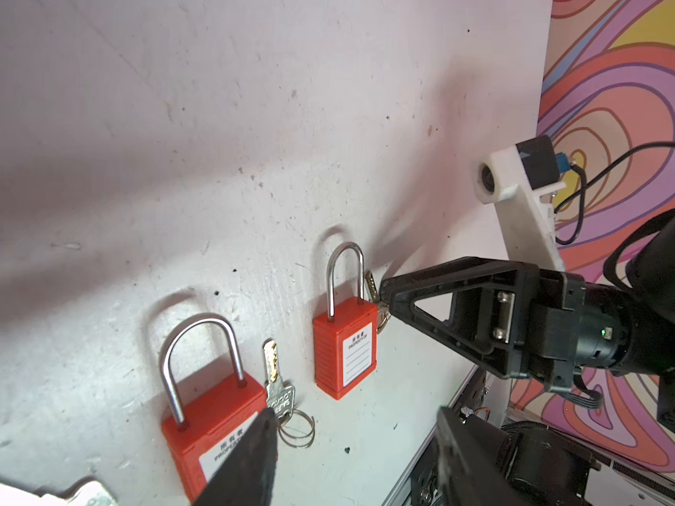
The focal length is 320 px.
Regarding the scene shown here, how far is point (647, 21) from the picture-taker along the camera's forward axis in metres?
0.384

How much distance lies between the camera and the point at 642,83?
1.329 ft

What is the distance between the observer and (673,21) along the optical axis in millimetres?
368

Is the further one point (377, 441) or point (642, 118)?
point (642, 118)

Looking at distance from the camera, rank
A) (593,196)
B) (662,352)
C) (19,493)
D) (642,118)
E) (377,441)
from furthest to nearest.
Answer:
1. (593,196)
2. (642,118)
3. (377,441)
4. (662,352)
5. (19,493)

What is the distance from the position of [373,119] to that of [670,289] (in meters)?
0.199

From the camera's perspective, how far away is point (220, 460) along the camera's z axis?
0.466ft

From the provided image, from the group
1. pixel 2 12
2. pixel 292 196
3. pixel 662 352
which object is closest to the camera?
pixel 2 12

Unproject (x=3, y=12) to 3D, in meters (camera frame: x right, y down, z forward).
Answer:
(-0.084, -0.057, 0.086)

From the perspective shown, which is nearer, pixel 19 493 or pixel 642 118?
pixel 19 493

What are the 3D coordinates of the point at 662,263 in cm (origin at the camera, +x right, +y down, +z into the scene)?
(19.4, 0.6, 18.1)

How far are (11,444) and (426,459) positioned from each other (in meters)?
0.375

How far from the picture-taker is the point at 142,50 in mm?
107

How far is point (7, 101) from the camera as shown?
0.090m

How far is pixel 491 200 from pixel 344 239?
108 mm

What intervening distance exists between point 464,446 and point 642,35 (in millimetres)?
576

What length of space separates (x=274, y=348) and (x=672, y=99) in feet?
1.861

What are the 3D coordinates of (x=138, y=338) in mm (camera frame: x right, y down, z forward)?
(-74, 30, 127)

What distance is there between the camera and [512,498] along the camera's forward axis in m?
0.061

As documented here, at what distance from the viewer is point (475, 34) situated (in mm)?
264

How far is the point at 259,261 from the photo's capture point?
0.158 metres

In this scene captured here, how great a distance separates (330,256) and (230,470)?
130 millimetres
